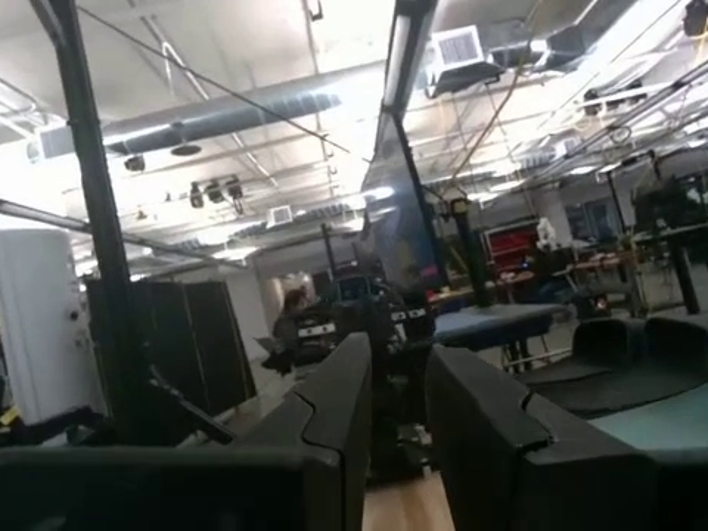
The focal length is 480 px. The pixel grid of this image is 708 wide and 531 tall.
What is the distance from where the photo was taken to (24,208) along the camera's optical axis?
3.760 m

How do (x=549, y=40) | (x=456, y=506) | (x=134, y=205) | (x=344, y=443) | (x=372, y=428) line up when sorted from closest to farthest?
(x=344, y=443), (x=456, y=506), (x=372, y=428), (x=549, y=40), (x=134, y=205)

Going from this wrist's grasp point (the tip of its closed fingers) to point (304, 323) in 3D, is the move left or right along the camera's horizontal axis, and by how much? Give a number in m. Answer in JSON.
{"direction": "left", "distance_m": 0.076}

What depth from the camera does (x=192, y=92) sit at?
3.785 m

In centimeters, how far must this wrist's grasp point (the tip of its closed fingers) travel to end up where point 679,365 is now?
38.7

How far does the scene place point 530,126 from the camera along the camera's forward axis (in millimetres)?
5297

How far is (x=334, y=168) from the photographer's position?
17.135ft

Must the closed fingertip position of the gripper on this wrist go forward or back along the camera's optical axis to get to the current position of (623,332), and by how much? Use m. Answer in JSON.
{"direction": "forward", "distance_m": 0.345}

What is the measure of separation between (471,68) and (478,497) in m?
4.150

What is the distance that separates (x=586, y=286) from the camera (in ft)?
18.041

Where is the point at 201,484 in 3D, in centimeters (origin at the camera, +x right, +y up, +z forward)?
(-1.1, -1.6, 3.6)

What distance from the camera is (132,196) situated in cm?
487.0

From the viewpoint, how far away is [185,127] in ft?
12.540

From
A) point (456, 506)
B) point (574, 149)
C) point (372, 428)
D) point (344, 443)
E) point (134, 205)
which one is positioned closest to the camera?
point (344, 443)

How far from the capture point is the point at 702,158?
521.9cm

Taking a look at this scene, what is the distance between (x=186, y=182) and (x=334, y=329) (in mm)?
4804

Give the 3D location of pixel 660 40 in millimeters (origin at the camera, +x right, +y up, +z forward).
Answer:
(2768, 2035, 4307)

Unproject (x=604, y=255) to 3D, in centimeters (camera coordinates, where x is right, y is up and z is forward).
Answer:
(281.8, 10.8, 539.3)

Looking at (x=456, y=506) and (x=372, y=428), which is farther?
(x=372, y=428)

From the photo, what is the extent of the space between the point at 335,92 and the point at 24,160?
2.523 metres

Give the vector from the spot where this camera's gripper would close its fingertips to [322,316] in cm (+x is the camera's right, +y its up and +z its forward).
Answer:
(-5.3, -5.0, 54.0)

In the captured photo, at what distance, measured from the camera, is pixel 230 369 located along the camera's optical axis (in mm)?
5398

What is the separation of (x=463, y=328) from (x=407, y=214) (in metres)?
0.325

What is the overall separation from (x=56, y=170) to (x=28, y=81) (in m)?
0.871

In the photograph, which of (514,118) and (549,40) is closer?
(549,40)

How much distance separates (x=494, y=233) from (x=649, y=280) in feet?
5.503

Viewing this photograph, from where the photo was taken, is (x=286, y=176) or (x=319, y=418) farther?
(x=286, y=176)
